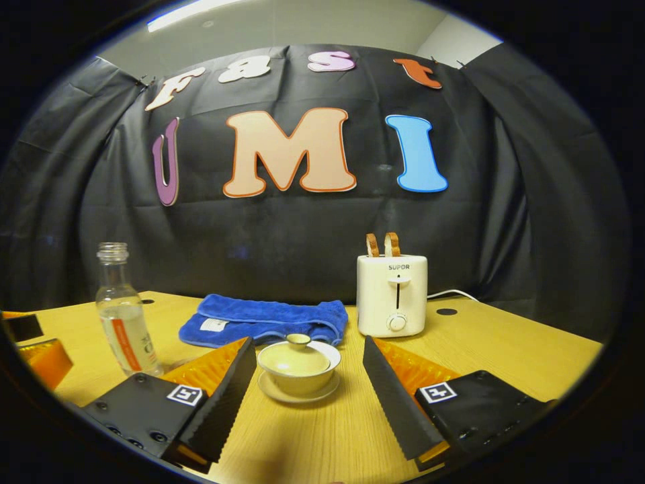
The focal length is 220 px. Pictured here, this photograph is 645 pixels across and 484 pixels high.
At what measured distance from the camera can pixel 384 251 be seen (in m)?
0.558

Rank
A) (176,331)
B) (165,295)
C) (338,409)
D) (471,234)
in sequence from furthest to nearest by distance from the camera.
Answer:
(165,295), (471,234), (176,331), (338,409)

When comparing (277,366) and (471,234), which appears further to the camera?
(471,234)

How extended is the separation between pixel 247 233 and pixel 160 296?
1.492 feet

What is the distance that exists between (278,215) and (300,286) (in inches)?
9.06

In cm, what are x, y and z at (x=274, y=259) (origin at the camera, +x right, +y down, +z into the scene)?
(-13.2, 5.6, 57.7)

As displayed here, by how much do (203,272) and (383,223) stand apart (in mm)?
563

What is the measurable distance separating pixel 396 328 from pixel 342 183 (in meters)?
0.418

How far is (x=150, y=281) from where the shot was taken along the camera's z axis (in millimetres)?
606

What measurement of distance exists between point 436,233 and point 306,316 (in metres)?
0.429

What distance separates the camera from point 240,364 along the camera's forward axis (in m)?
0.104

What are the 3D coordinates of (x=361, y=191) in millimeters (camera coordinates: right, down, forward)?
(106, -152, 554)

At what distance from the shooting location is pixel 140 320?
0.161 m

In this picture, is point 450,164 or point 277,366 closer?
point 277,366

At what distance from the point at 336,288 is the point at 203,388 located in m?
0.528

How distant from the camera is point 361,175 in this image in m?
0.552

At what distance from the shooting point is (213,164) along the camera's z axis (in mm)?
553

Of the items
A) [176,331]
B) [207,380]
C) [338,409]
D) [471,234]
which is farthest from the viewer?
[471,234]

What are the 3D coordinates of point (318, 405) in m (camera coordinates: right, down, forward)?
(-0.001, 0.202, 0.171)

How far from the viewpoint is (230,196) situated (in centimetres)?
55.3

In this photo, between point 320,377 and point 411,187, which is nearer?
point 320,377

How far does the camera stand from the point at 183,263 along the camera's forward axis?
0.590m

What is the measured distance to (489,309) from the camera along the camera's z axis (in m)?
0.400
